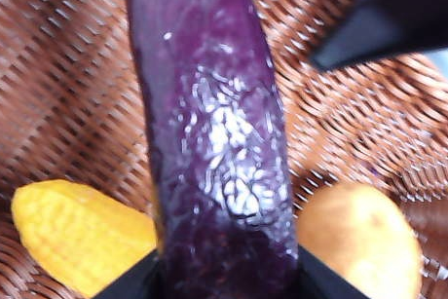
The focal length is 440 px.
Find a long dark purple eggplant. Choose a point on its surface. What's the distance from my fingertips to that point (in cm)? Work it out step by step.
Where the fingertips would meet: pixel (228, 258), depth ~ 13.3 cm
Long dark purple eggplant: pixel (205, 66), depth ~ 9.2 cm
Ahead = object depth - fingertip depth = 9.2 - 13.3 = -4.1 cm
Right of the fingertips ~ -0.5 cm
Down from the fingertips ~ -4.8 cm
Straight-line distance = sqrt(ahead**2 + right**2 + down**2) = sqrt((-4.1)**2 + (-0.5)**2 + (-4.8)**2) = 6.3 cm
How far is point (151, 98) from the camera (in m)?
0.095
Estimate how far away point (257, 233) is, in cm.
9.4
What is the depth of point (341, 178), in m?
0.258
